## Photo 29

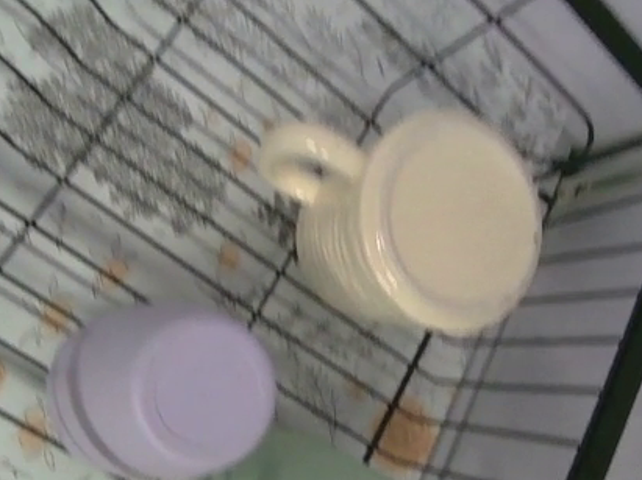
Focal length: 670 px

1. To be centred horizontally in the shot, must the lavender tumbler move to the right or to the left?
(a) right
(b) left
(a)
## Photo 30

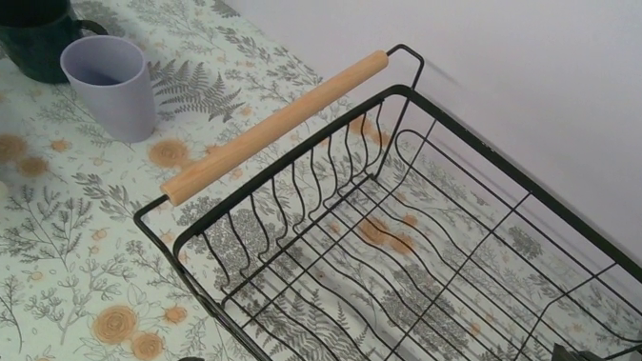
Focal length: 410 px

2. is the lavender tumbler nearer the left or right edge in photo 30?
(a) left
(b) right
(a)
